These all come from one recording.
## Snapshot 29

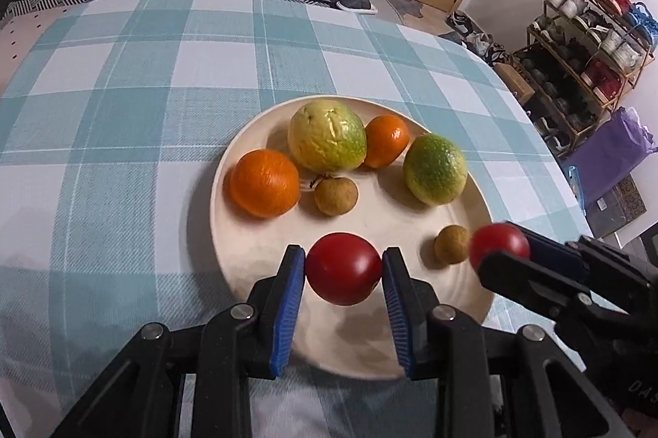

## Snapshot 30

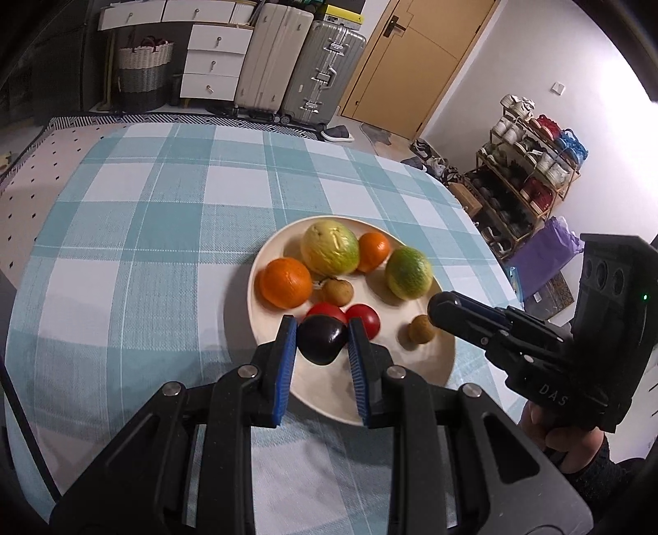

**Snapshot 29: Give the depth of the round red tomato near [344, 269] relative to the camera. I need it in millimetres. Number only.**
121

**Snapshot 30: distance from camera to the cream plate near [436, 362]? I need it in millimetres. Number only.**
228

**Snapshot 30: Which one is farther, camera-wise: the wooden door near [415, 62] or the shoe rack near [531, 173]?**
wooden door

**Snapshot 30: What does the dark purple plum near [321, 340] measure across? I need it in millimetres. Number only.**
25

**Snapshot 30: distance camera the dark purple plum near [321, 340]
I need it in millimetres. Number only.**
122

